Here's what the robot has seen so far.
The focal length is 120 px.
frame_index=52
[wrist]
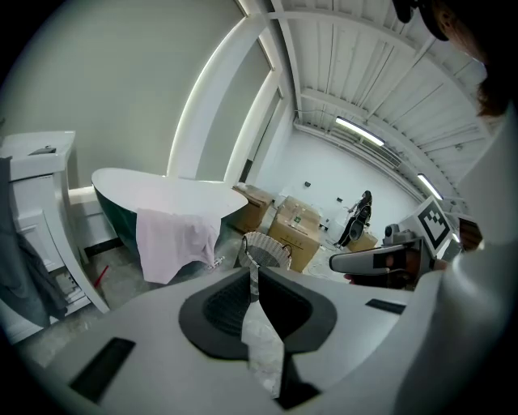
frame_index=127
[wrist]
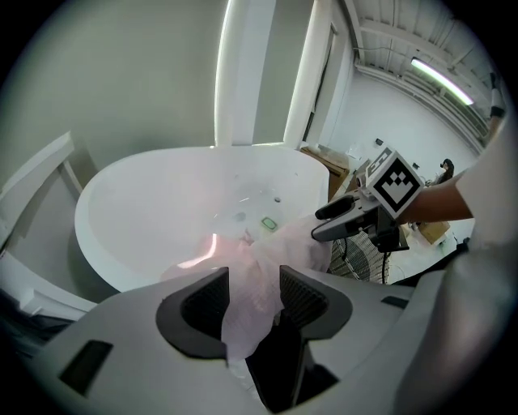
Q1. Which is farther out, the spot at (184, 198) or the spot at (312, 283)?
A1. spot at (184, 198)

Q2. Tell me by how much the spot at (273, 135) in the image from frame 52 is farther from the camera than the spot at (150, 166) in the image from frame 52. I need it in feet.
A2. 5.0

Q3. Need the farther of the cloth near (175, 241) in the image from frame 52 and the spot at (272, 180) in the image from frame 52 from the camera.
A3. spot at (272, 180) in the image from frame 52

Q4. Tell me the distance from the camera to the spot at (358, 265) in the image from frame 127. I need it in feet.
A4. 1.9

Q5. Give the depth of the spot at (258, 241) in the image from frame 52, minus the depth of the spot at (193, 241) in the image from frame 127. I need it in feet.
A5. 1.4

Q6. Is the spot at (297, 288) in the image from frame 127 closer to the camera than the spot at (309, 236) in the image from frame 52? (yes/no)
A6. Yes

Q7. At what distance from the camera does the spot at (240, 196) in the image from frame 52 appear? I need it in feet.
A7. 4.1

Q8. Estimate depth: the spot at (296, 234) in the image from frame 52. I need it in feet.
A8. 3.9

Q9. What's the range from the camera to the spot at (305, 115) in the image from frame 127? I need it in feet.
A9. 3.7

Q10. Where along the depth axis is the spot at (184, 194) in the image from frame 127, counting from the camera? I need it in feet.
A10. 1.8

